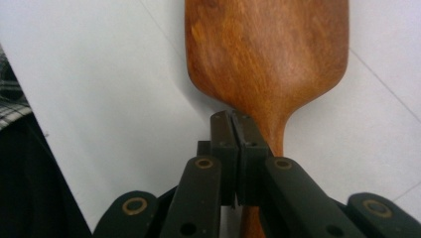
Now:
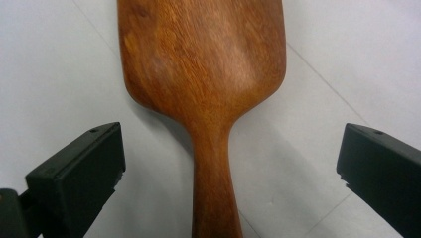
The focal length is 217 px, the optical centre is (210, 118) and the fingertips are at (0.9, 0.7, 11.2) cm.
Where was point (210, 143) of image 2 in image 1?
[268, 131]
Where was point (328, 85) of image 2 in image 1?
[383, 84]
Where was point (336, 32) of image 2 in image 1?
[395, 30]
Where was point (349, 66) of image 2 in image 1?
[407, 66]
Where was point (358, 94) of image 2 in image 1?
[416, 95]
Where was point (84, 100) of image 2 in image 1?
[141, 84]
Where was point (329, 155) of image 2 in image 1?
[380, 154]
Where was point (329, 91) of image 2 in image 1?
[383, 90]
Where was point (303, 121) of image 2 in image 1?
[354, 119]
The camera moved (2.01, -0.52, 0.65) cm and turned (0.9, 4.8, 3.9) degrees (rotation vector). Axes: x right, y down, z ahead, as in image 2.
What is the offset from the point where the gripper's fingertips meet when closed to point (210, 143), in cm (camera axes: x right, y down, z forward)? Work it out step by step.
Match in image 1: (268, 131)
Lens distortion: small
Corrected for the turn = (268, 131) rotated by (-0.9, -4.8, -3.9) degrees = (250, 131)
Parallax in x = 250 - 210 = 40 px
Pixels from centre = 250 - 210 = 40 px
Depth = (focal length * move right - pixels from centre * move ahead) / parallax = (217 * 2.01 - 40 * 0.65) / 40 = (436.17 - 26) / 40 = 410.17 / 40 = 10.3 cm
Right of the camera = (x - centre x) * depth / focal length = (210 - 210) * 10.3 / 217 = 0.0 cm
Down from the camera = (y - centre y) * depth / focal length = (143 - 118) * 10.3 / 217 = 1.2 cm
From the fingertips = (right, down, depth) - fingertips = (0.0, 1.2, 10.3) - (0.9, 0.7, 11.2) = (-0.9, 0.5, -0.9) cm
Between the fingers? yes
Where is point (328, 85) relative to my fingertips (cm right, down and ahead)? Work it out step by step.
Match in image 1: (383, 84)
Lens distortion: small
Corrected for the turn = (383, 84) rotated by (-0.9, -4.8, -3.9) degrees = (352, 79)
Parallax in x = 352 - 328 = 24 px
Pixels from centre = 352 - 210 = 142 px
Depth = (focal length * move right - pixels from centre * move ahead) / parallax = (217 * 2.01 - 142 * 0.65) / 24 = (436.17 - 92.3) / 24 = 343.87 / 24 = 14.3 cm
Right of the camera = (x - centre x) * depth / focal length = (328 - 210) * 14.3 / 217 = 7.8 cm
Down from the camera = (y - centre y) * depth / focal length = (85 - 118) * 14.3 / 217 = -2.2 cm
From the fingertips = (right, down, depth) - fingertips = (7.8, -2.2, 14.3) - (0.9, 0.7, 11.2) = (6.9, -2.9, 3.1) cm
Between the fingers? no
